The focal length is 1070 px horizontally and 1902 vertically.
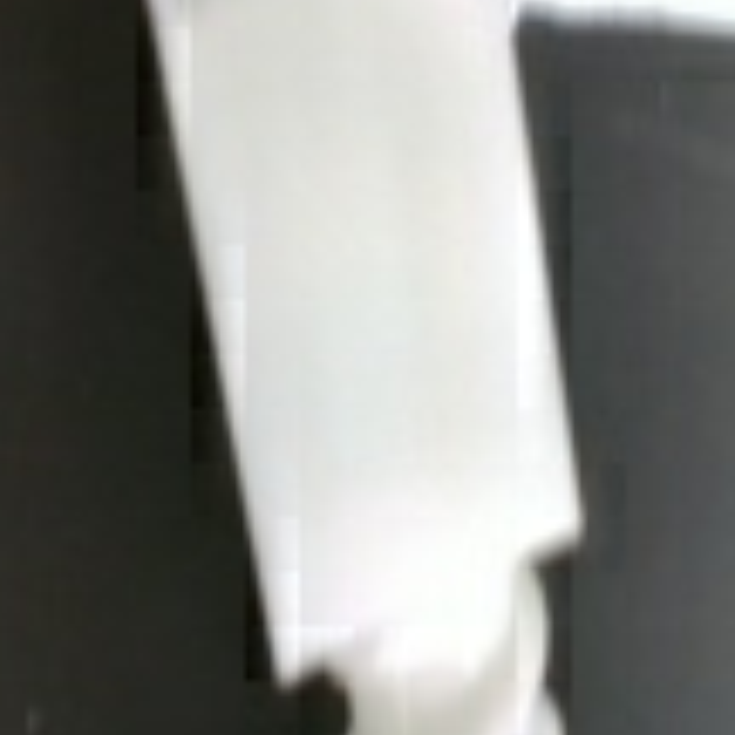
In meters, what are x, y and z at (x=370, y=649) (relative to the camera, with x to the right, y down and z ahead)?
(0.000, 0.017, 0.113)

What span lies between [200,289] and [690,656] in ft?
0.22

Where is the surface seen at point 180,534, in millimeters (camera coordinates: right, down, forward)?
(-23, 12, 134)

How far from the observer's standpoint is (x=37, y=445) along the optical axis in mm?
132

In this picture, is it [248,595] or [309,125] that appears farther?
[248,595]

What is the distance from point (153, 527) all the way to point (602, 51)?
0.06 metres

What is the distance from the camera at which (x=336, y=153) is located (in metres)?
0.10

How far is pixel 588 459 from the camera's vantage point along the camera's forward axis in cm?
13.6

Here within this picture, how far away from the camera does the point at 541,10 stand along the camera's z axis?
0.13 meters

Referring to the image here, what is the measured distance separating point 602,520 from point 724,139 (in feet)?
0.10

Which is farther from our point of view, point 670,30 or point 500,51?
point 670,30

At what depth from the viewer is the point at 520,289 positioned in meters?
0.10

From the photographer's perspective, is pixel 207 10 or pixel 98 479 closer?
pixel 207 10

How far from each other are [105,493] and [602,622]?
0.06m

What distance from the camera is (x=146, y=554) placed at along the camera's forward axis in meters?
0.13

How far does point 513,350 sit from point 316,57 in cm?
2.4

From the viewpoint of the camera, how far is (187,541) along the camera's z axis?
0.440 feet

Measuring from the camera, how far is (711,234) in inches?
5.24

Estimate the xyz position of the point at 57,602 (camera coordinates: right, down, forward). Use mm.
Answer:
(-39, 16, 134)

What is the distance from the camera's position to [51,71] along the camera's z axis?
0.13 metres

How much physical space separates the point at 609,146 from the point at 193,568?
0.194 ft
